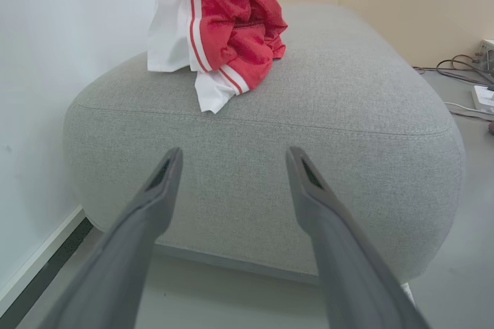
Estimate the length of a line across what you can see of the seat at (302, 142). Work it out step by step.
Real size ≈ 51.0 cm
Edges: (63, 137), (463, 146)
Size in the image = √((463 - 63)² + (146 - 137)²) = 400 px
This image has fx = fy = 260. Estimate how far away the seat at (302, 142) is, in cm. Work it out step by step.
Distance from the camera = focal length × real size / size in the image = 260 × 51.0 / 400 = 33.1 cm
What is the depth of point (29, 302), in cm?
42.5
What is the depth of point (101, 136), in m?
0.352
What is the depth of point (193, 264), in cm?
47.1
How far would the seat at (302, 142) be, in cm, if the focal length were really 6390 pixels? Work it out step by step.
Distance from the camera = focal length × real size / size in the image = 6390 × 51.0 / 400 = 814.7 cm
